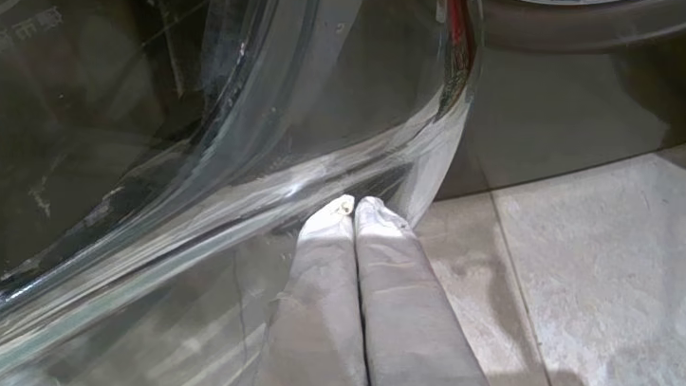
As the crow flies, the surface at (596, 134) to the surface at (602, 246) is 158 mm.
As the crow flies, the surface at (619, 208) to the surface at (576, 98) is 257 mm.
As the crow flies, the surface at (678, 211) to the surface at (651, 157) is 79 mm.
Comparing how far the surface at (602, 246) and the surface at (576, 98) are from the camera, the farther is the surface at (602, 246).
